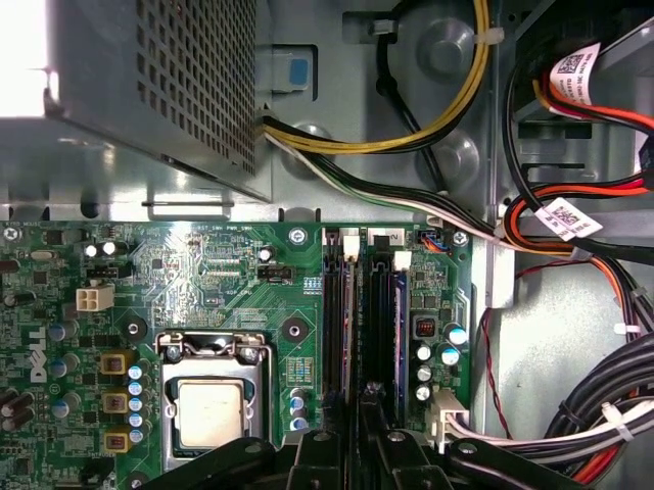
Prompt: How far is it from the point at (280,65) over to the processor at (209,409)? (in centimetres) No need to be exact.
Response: It comes to 16 centimetres.

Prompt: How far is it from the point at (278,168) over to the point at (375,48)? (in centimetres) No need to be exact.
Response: It comes to 7 centimetres.

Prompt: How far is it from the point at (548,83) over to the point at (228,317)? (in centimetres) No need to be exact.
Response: It comes to 16 centimetres.

